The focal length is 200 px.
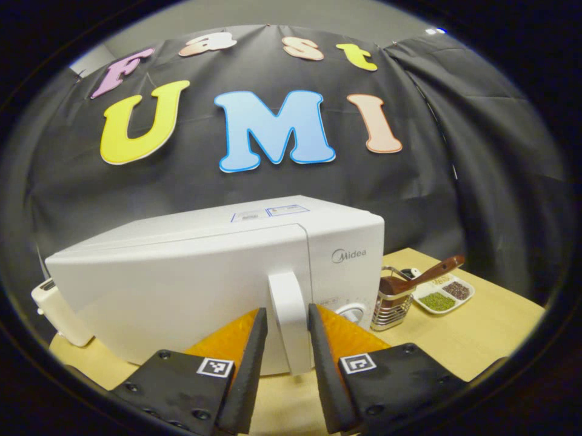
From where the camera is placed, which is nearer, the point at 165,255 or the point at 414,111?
the point at 165,255

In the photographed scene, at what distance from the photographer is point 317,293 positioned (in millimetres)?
158

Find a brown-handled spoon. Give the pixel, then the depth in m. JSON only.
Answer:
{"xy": [394, 303], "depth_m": 0.267}

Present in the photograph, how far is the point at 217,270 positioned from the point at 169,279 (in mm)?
44

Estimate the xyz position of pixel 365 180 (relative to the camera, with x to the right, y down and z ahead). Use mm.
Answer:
(256, -144, 617)

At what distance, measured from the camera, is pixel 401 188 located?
0.644 m

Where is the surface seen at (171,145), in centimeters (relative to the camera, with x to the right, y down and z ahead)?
(-34.2, -24.2, 44.9)

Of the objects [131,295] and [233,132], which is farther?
[233,132]

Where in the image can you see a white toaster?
(57, 315)

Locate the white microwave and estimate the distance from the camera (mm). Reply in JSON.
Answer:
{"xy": [185, 284], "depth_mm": 128}

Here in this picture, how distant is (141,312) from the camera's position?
123 millimetres

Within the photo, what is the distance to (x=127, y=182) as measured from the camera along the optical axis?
41.3 cm

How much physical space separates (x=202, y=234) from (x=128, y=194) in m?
0.494

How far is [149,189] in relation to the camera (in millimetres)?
445

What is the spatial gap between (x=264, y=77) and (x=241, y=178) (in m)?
0.435

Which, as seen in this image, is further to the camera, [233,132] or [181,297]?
[233,132]

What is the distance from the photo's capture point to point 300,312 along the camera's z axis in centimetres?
11.9

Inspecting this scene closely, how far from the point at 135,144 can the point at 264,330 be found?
63.5 centimetres

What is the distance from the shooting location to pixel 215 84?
460mm

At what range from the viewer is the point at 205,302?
135 millimetres
